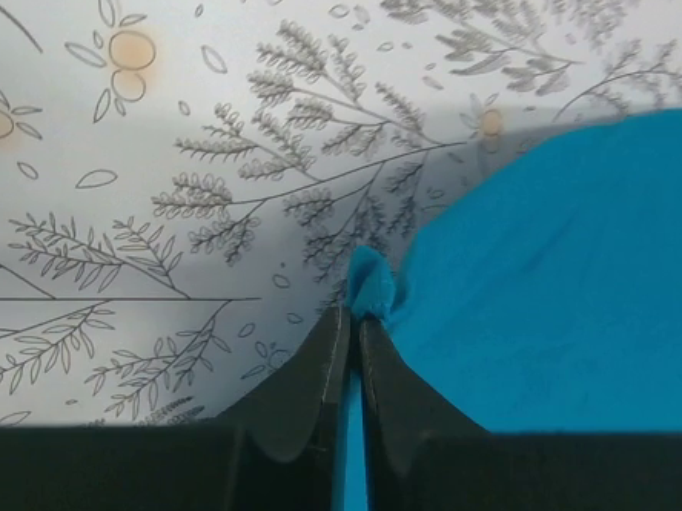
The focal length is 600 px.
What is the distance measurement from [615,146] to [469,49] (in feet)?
0.304

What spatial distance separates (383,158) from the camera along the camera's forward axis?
0.222 m

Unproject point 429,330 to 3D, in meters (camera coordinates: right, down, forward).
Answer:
(0.036, 0.030, 0.244)

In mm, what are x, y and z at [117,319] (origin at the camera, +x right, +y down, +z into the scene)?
(-70, 20, 190)

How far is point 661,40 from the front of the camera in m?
0.278

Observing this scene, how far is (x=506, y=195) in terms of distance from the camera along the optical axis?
0.798ft

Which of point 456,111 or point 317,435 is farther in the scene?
point 456,111

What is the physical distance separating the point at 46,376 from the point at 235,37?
0.391ft

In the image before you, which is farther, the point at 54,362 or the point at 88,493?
the point at 54,362

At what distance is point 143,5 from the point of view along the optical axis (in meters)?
0.175

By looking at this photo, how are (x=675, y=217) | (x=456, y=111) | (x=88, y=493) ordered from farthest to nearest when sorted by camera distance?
(x=675, y=217)
(x=456, y=111)
(x=88, y=493)

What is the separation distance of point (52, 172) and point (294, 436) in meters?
0.134

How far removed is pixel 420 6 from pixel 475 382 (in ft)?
0.508

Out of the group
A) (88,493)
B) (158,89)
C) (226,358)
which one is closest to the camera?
(88,493)

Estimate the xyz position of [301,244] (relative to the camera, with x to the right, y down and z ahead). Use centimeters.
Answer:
(-1.4, -0.4, 21.3)

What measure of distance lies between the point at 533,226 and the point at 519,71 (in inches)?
2.59

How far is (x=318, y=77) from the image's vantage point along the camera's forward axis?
0.204m

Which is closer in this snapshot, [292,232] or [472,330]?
[292,232]

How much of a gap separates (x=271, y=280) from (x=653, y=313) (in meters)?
0.218

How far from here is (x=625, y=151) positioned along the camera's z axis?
0.908ft

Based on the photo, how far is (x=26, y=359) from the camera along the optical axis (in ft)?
0.590

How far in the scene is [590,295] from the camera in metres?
0.287

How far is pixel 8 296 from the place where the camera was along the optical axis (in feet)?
0.571
